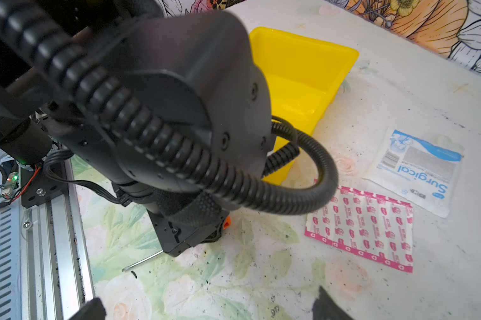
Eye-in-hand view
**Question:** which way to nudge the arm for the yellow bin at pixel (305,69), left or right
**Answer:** right

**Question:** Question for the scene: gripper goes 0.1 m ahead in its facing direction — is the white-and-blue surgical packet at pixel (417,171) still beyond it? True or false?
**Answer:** true

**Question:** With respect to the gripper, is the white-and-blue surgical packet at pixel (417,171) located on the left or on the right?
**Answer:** right

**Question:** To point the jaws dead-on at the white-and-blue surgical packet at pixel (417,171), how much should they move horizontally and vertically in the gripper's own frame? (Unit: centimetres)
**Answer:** 29.0 cm to the right, 2.5 cm down

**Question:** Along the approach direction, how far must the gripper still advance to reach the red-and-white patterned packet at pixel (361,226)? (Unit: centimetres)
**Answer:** about 15.4 cm

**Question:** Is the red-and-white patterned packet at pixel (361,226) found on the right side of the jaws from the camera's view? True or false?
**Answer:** true

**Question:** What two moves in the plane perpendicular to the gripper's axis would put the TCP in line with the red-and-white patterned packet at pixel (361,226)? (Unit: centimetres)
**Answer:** 19.5 cm to the right, 7.5 cm down

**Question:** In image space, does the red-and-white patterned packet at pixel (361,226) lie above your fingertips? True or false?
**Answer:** true

